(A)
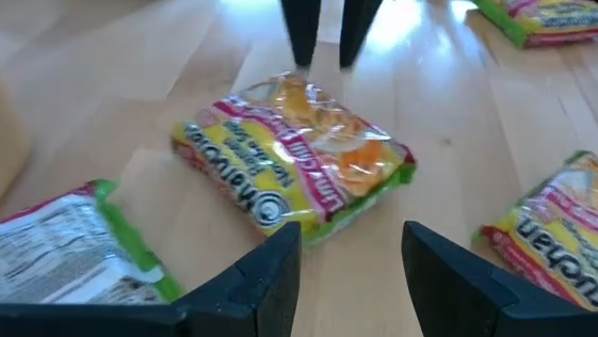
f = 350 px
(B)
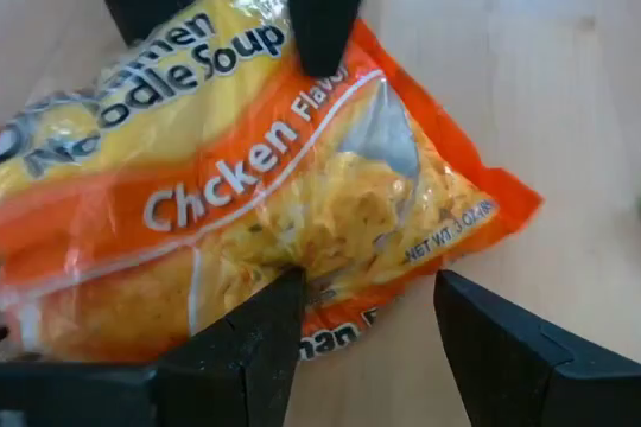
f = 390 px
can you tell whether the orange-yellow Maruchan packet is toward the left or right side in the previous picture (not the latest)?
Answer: Right
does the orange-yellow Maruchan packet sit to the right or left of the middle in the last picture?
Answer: Left
